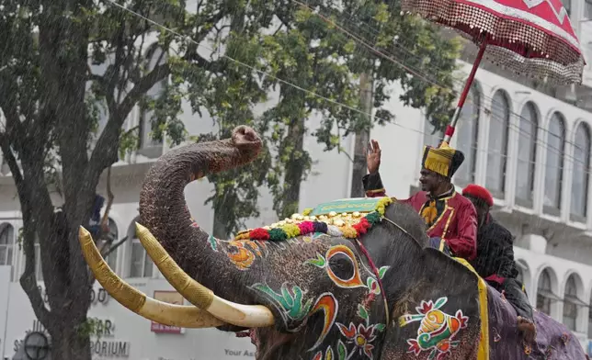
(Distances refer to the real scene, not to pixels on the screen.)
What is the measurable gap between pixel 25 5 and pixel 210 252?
34.1ft

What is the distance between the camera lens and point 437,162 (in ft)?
20.3

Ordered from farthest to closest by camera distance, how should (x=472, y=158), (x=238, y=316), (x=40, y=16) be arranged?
(x=472, y=158) → (x=40, y=16) → (x=238, y=316)

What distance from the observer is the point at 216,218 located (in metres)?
18.2

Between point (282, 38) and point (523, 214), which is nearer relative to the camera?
point (282, 38)

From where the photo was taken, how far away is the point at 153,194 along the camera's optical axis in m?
4.54

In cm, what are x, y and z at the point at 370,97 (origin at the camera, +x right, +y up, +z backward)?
(104, 116, -1688)

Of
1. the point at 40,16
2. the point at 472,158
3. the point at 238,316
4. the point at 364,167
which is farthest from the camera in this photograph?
the point at 472,158

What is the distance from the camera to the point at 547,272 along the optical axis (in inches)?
1001

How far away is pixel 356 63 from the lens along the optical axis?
50.0ft

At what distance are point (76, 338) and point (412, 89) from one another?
17.8ft

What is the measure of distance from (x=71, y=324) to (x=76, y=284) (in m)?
0.52

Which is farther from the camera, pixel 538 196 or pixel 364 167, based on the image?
pixel 538 196

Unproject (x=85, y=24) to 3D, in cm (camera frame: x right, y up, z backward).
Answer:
(-253, 187, -1433)

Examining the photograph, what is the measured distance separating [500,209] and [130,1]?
34.6 feet

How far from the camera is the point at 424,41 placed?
15.4 meters

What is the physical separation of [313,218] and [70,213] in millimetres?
9982

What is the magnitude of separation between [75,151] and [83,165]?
0.27 meters

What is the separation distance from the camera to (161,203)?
4.53m

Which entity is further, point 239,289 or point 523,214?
point 523,214

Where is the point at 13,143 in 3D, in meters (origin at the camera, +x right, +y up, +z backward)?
(-3.68, 0.47, -15.58)

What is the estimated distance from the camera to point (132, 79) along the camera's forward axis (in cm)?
1569

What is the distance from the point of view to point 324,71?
585 inches
